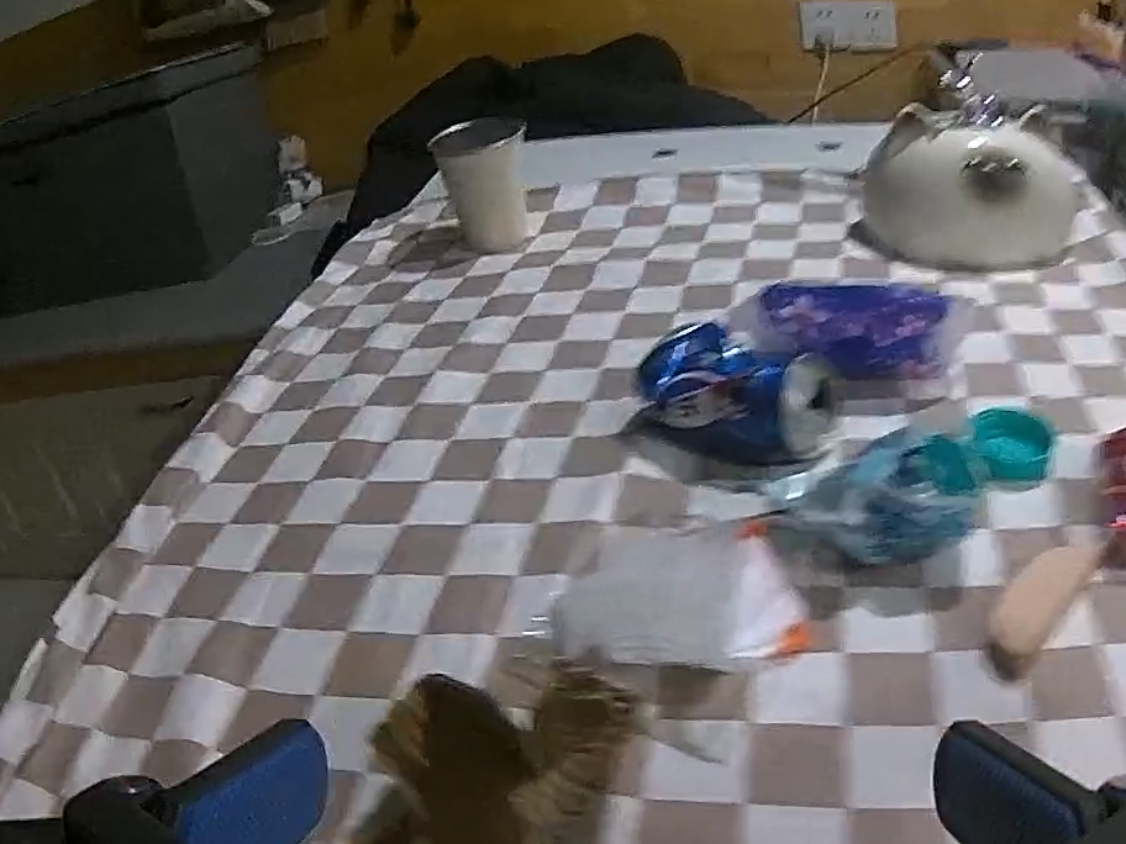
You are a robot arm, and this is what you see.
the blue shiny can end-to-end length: 11 centimetres
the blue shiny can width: 6 centimetres
